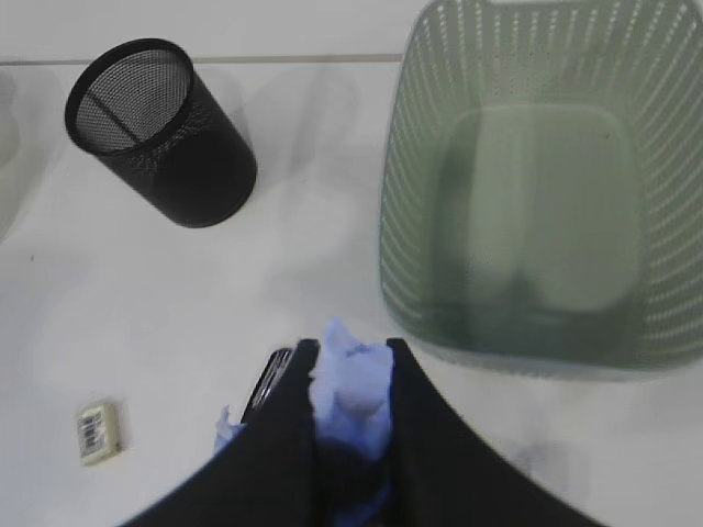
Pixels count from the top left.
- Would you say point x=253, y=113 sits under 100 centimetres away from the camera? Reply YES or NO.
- YES
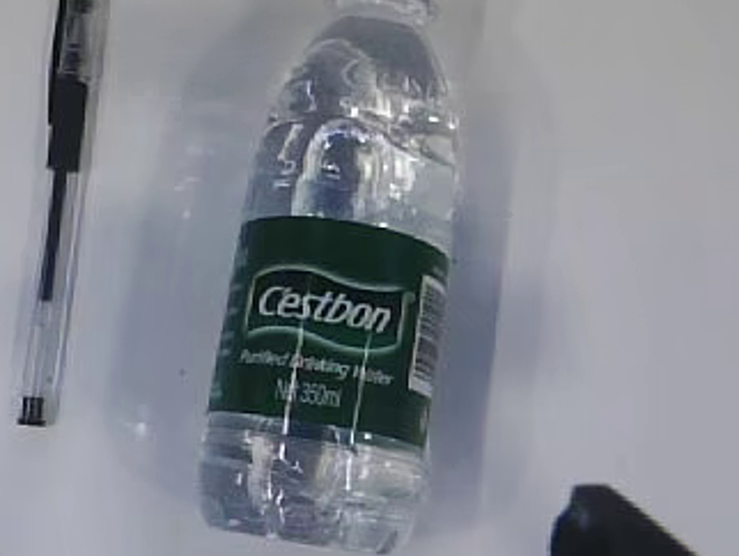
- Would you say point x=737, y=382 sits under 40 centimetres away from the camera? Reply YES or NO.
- YES
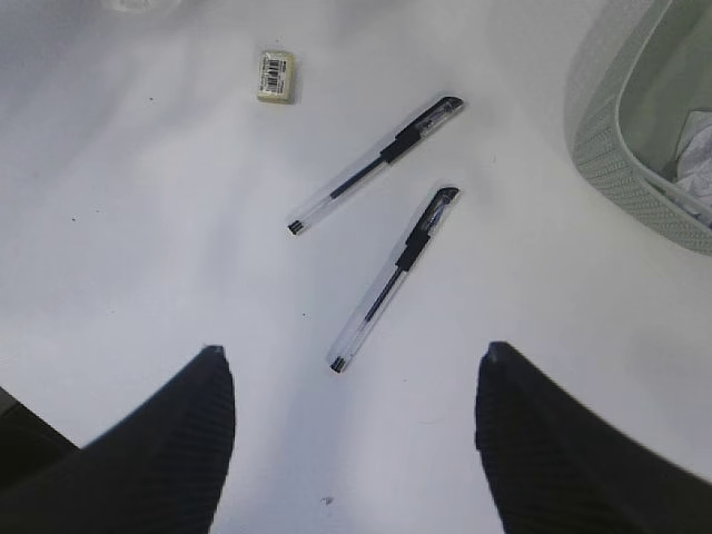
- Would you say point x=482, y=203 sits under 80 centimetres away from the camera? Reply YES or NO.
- YES
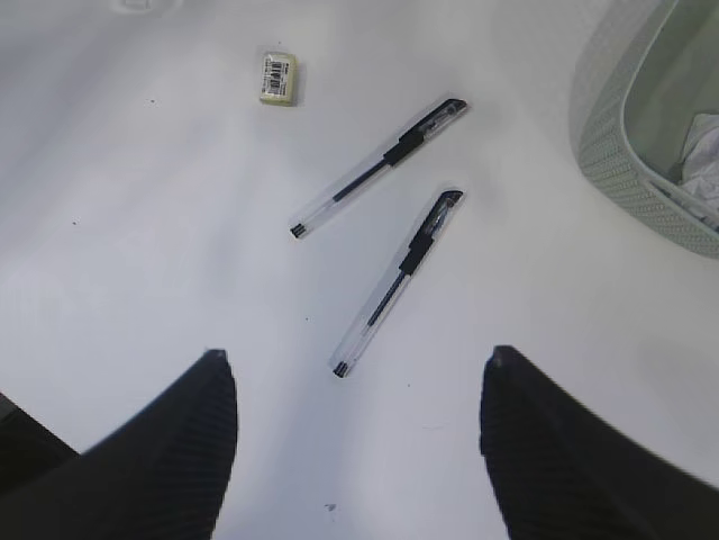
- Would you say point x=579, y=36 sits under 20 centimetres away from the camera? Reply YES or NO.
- NO
